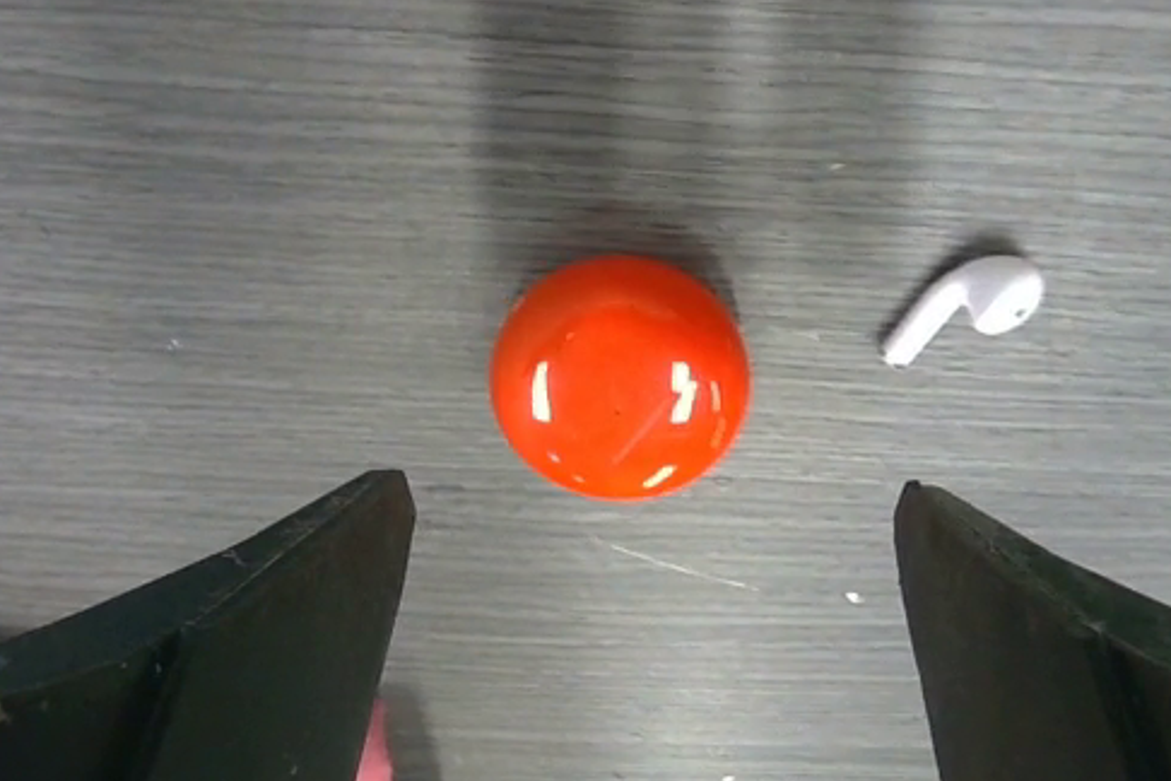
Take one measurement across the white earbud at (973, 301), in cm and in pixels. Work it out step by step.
Physical size ≈ 2.8 cm
Edge pixels: (894, 328), (1042, 278)
Apparent size = sqrt((1042 - 894)^2 + (328 - 278)^2) = 156 px
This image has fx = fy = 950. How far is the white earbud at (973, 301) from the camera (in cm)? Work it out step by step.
Depth = focal length * physical size / apparent size = 950 * 2.8 / 156 = 17.1 cm
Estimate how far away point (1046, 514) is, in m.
0.214
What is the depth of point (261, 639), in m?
0.093
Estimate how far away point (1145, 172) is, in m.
0.172
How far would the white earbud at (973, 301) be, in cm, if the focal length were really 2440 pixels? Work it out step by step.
Depth = focal length * physical size / apparent size = 2440 * 2.8 / 156 = 43.8 cm
